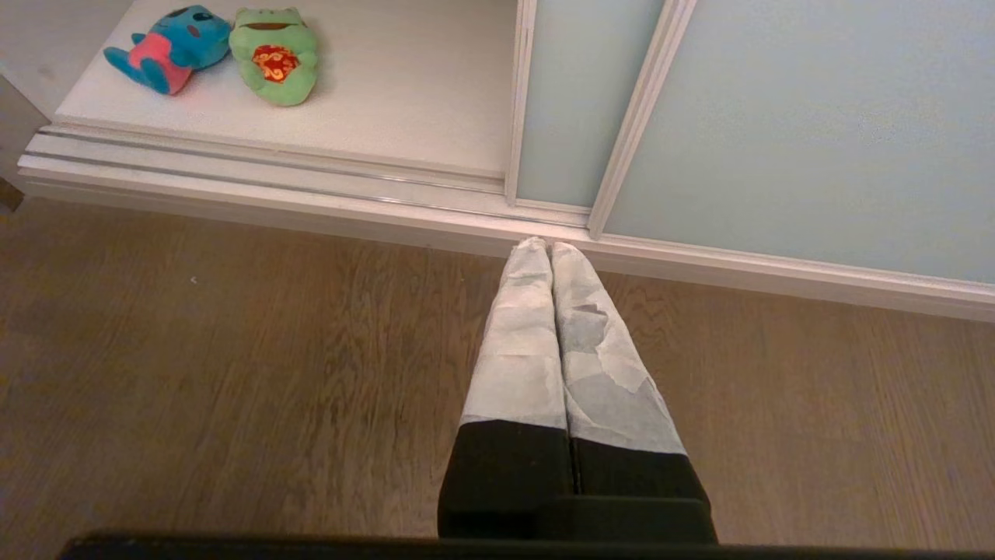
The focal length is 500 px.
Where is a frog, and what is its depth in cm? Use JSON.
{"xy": [274, 41], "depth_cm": 80.6}
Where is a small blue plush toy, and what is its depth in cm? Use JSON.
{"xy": [184, 43], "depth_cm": 79.3}
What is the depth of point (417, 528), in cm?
66.0
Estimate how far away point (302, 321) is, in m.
0.772
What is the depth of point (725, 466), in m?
0.721
